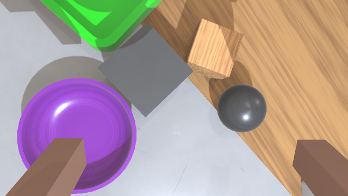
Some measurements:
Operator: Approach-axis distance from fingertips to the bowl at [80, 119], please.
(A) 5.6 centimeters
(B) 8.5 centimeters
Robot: B
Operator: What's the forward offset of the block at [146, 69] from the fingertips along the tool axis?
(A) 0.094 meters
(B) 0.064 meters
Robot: B
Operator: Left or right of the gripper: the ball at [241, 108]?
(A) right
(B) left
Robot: A
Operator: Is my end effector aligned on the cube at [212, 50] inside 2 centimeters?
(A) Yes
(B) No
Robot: B
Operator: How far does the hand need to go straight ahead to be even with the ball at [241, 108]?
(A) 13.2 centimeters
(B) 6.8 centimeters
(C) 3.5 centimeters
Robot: B
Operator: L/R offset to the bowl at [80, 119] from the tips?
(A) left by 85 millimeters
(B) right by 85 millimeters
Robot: A
